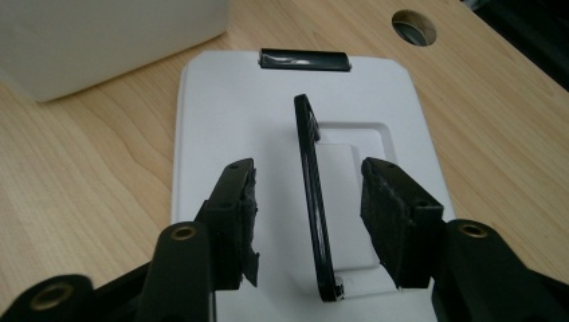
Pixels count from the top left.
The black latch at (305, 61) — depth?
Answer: 0.217 meters
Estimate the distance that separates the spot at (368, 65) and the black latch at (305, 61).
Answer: 0.053 meters
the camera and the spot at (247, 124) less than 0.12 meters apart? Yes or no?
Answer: no
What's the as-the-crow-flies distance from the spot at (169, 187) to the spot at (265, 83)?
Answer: 0.096 meters
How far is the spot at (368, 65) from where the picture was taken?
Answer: 0.231 meters
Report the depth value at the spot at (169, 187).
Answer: 0.193 meters
